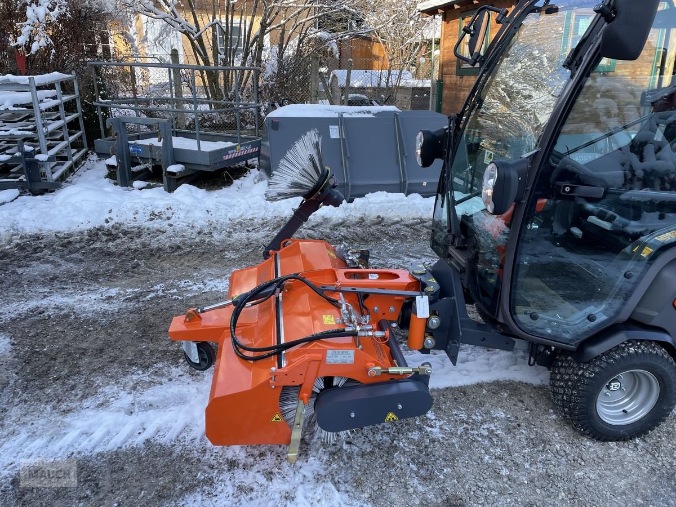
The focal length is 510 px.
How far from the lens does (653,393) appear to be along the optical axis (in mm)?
2824

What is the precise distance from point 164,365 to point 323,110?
5448 mm

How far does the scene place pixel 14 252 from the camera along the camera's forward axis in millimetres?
5340

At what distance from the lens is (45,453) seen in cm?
270

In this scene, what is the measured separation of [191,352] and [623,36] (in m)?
2.67

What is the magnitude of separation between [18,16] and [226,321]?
9.20 metres

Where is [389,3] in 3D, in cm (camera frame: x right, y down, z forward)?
(165, -799, 1627)

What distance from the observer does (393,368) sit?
2.51 metres

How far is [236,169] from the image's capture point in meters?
8.73

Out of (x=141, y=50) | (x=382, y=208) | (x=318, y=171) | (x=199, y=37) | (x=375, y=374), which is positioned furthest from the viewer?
(x=141, y=50)

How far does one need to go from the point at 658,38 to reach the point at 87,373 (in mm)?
3799

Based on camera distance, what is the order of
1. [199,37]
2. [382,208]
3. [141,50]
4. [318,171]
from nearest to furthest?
1. [318,171]
2. [382,208]
3. [199,37]
4. [141,50]

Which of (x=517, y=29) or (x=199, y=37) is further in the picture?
(x=199, y=37)

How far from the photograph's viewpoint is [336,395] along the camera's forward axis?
8.11 ft

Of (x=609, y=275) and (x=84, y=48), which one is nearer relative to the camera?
(x=609, y=275)

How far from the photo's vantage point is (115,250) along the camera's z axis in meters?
5.53

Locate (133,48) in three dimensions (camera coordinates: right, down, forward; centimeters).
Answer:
(-535, -538, 1334)

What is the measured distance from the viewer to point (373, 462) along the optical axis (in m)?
2.70

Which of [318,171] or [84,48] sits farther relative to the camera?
[84,48]

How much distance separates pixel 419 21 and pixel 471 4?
20.5 feet

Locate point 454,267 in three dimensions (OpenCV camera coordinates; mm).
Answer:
(705, 84, 3088)

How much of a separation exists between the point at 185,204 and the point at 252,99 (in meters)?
5.78

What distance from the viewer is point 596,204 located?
99.1 inches
